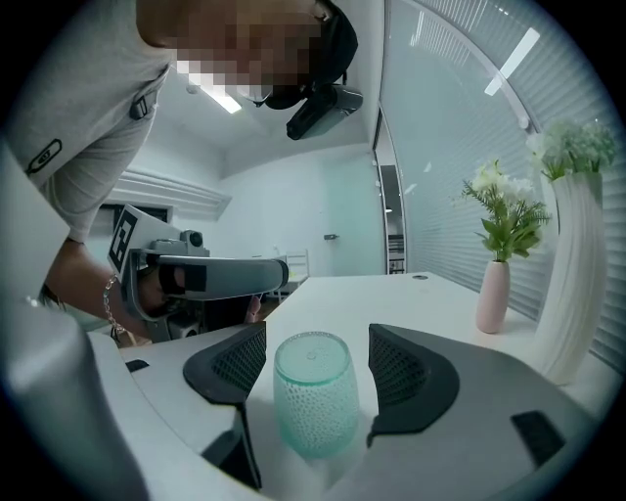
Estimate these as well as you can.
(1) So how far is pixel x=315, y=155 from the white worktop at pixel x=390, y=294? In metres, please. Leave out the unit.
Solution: 2.57
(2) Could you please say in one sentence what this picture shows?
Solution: A gripper with dark, textured pads is positioned around an upside-down, translucent green glass on a white table, with vases of flowers to the right and a person leaning in on the left.
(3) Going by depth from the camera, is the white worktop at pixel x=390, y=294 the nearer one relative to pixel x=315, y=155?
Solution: yes
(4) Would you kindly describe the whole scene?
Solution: In a bright indoor room, a gripper's two dark jaws sit on either side of a textured, pale green glass on a white table. A pink vase and a tall white vase, both holding flowers, stand on the right near a glass partition with blinds. On the left, a person in a light T-shirt and dark headgear leans over the table, with another handheld device near their arm.
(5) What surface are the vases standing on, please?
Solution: They are standing on a white tabletop.
